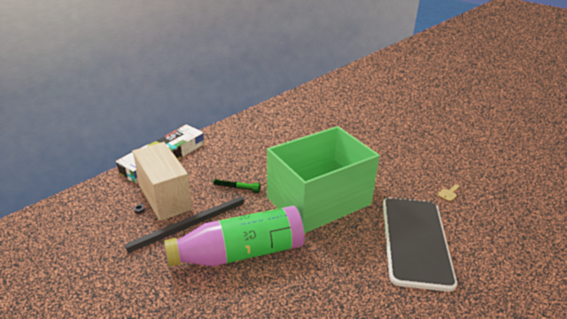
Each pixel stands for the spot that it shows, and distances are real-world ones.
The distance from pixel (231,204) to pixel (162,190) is 9.4 centimetres.
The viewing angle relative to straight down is 56°.
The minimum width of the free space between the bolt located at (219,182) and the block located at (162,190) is 4.4 centimetres.
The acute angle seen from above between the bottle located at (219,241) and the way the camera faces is 71°.
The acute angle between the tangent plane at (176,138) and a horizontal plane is 0°.
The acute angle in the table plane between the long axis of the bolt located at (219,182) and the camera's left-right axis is 11°.
